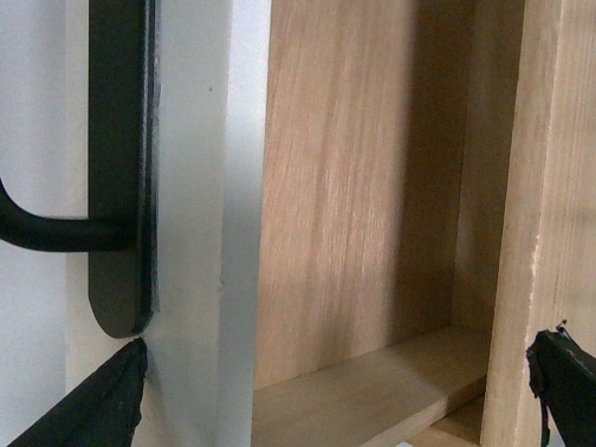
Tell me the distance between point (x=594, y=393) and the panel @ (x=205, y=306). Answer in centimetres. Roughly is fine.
7

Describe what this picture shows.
A close-up of a wooden compartment beside a pale edge with a handle on a rounded plate, with dark gripper fingers at the bottom left and right.

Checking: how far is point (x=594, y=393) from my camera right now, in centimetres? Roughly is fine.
8

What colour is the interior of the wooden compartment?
It is a light brown wood colour.

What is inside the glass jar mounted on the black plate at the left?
There's no glass jar; a curved black handle is there.

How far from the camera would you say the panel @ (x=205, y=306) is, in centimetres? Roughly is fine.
8

